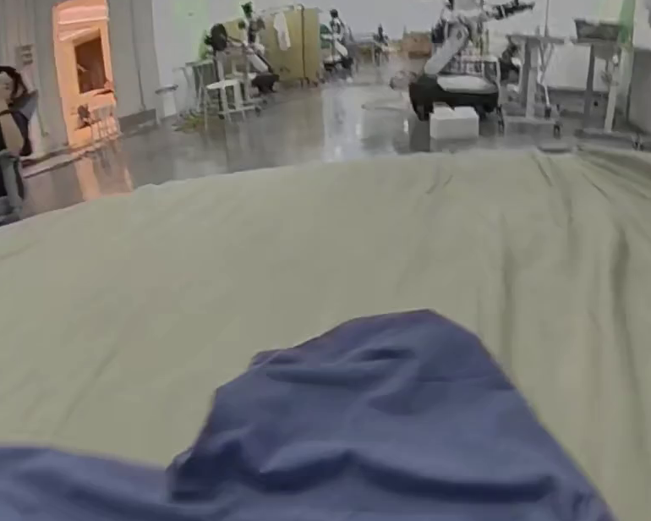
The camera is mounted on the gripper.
[INFO] point (x=338, y=141) z-depth: 361 centimeters.
[INFO] point (x=506, y=200) ↔ point (x=114, y=171) distance: 457 centimeters.
[INFO] line length point (x=300, y=403) to point (x=323, y=435): 3 centimeters.
[INFO] extra depth of point (x=506, y=200) over point (x=274, y=412): 30 centimeters.
[INFO] estimated depth of point (x=114, y=171): 445 centimeters.
[INFO] point (x=323, y=435) or point (x=558, y=75) farther away: Point (x=558, y=75).
